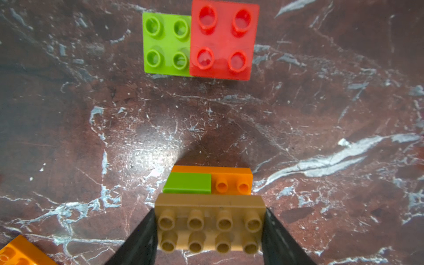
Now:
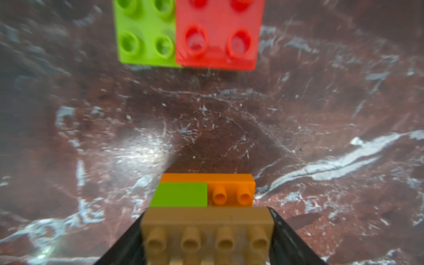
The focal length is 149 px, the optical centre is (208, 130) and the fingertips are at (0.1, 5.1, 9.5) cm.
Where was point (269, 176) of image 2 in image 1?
[265, 171]
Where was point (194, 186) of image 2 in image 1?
[199, 176]
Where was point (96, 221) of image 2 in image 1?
[114, 206]
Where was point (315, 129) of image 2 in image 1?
[305, 130]
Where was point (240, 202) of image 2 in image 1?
[239, 191]
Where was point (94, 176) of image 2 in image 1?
[115, 166]
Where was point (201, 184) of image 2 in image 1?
[206, 174]
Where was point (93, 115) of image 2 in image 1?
[119, 114]
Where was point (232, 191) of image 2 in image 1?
[233, 181]
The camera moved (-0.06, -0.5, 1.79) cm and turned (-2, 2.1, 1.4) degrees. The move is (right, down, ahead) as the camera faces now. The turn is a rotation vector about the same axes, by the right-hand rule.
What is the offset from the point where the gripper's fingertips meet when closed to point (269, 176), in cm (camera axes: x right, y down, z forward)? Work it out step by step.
Same point in image 1: (265, 171)
Lens distortion: small
Corrected for the turn = (265, 171) rotated by (2, -2.1, -1.4) degrees = (259, 164)
Parallax in y = 164 - 176 = -12 px
Pixels from centre = 164 - 130 = 34 px
Depth = (focal length * move down - pixels from centre * move ahead) / parallax = (149 * (-0.5) - 34 * 1.79) / (-12) = (-74.5 - 60.86) / (-12) = -135.36 / (-12) = 11.3 cm
Right of the camera: about 4.6 cm
Down from the camera: about 3.3 cm
Offset = (right, down, depth) - fingertips = (4.6, 3.3, 11.3) - (0.1, 5.1, 9.5) = (4.5, -1.8, 1.8) cm
If I closed now, would that point be between the fingertips? no
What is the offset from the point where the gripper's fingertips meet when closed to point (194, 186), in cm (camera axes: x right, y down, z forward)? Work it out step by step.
Same point in image 1: (199, 176)
Lens distortion: small
Corrected for the turn = (199, 176) rotated by (2, -2.1, -1.4) degrees = (195, 171)
Parallax in y = 171 - 186 = -15 px
Pixels from centre = 171 - 130 = 41 px
Depth = (focal length * move down - pixels from centre * move ahead) / parallax = (149 * (-0.5) - 41 * 1.79) / (-15) = (-74.5 - 73.39) / (-15) = -147.89 / (-15) = 9.9 cm
Right of the camera: about -0.9 cm
Down from the camera: about 3.5 cm
Offset = (right, down, depth) - fingertips = (-0.9, 3.5, 9.9) - (0.1, 5.1, 9.5) = (-1.0, -1.6, 0.4) cm
If I closed now, would that point be between the fingertips? maybe
